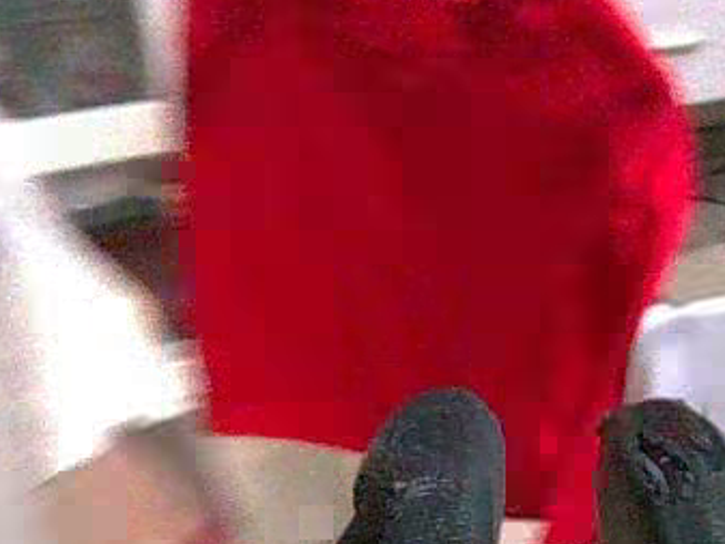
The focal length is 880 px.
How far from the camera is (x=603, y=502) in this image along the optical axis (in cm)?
8.2

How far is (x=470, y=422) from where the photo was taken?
0.275ft

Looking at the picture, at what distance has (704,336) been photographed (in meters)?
0.284

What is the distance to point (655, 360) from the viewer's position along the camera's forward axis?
29.5 cm

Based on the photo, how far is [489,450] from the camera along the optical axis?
0.081m

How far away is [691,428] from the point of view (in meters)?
0.075

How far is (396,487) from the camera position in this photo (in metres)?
0.073

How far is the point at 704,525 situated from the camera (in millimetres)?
64

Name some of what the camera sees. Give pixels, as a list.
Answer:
- red garment (429, 198)
